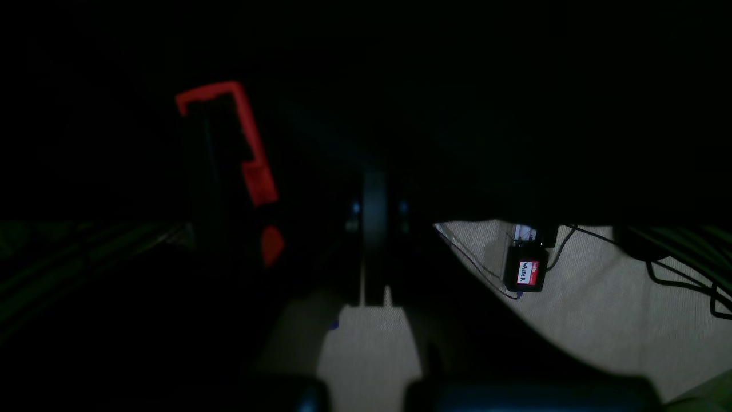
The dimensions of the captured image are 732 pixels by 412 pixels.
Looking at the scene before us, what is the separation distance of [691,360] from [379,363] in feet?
3.48

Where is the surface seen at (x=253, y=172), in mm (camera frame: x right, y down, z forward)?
(-54, -17, 142)

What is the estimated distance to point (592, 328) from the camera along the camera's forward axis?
1.02 meters

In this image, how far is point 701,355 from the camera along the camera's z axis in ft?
3.33

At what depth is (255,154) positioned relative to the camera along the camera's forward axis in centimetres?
14.1

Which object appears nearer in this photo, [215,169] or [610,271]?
[215,169]

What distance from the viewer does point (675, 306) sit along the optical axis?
3.160 feet

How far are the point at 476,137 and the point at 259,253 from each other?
104 millimetres

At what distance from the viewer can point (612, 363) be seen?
1054 mm

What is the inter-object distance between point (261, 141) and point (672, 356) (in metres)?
1.48

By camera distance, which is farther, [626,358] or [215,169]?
[626,358]

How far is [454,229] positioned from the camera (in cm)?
95.1

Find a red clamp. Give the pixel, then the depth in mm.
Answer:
[261,182], 145 mm

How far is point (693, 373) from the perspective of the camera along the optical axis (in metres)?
1.04

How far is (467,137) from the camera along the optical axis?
0.455ft

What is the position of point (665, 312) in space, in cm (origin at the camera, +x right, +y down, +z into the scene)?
(93.5, 32.7, 97.3)

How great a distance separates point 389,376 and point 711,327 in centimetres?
107.7

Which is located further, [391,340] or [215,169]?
[391,340]
